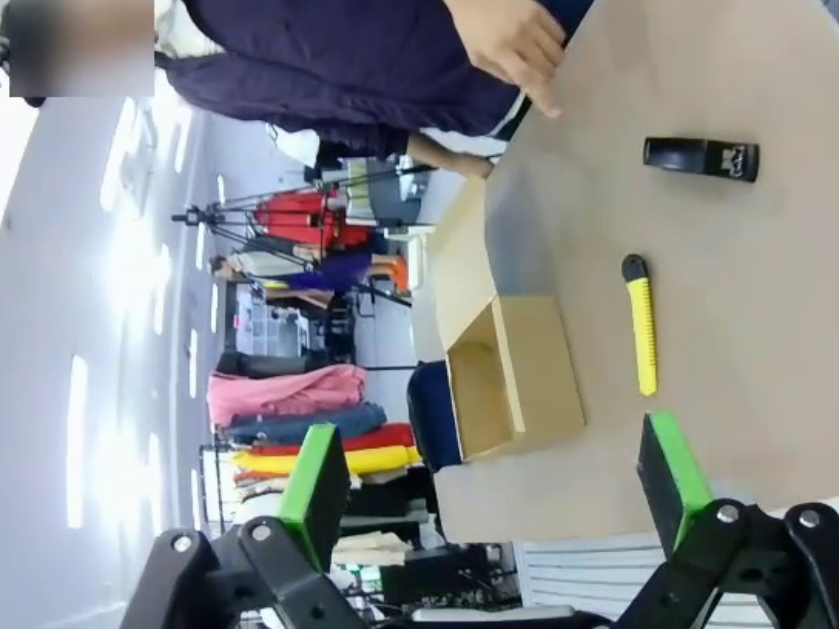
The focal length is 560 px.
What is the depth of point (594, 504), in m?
0.639
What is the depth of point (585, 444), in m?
0.668
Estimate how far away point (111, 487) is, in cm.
333.4
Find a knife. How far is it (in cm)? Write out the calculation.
Position in the image: (640, 326)
Endpoints: (633, 255), (653, 395)
Span in pixels = sqrt((653 - 633)^2 + (395 - 255)^2) = 141 px
Real span: about 14.6 cm
Distance from the camera = focal length * real span / span in pixels = 560 * 14.6 / 141 = 58.0 cm
